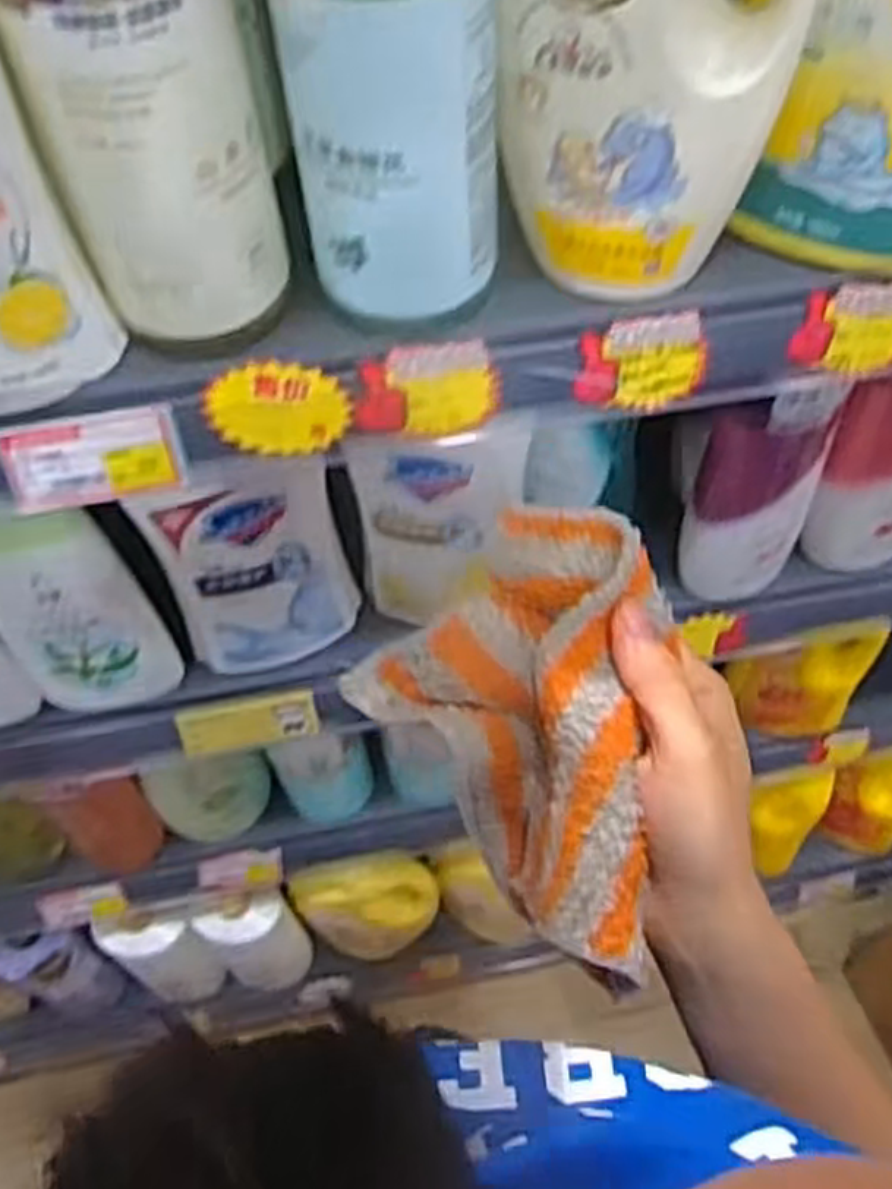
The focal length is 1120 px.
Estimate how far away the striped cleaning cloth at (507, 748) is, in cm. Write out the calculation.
Endpoints: (602, 508), (602, 975)
Actual span ≈ 16.7 cm
Apparent span = 975 - 508 = 467 px
Distance from the camera = focal length · actual span / apparent span = 1120 · 16.7 / 467 = 40.1 cm
